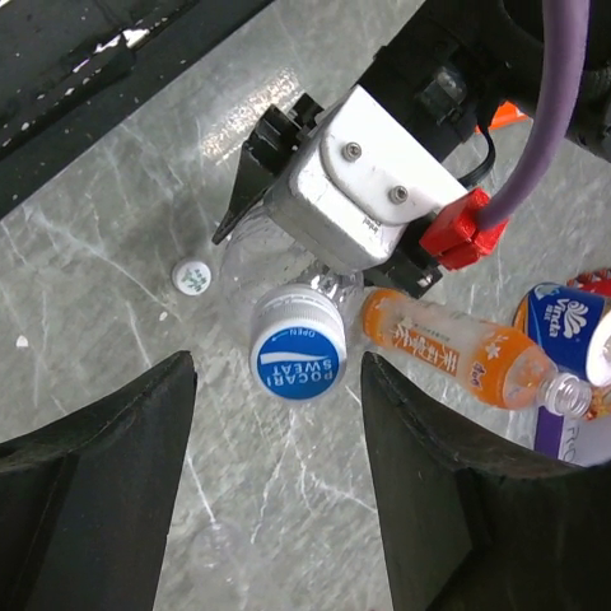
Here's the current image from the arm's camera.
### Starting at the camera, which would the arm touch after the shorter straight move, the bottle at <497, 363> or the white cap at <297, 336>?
the white cap

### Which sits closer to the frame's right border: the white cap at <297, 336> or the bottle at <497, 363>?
the bottle

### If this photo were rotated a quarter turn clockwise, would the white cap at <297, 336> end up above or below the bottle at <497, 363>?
above

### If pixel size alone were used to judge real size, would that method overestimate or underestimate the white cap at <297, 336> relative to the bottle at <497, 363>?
overestimate

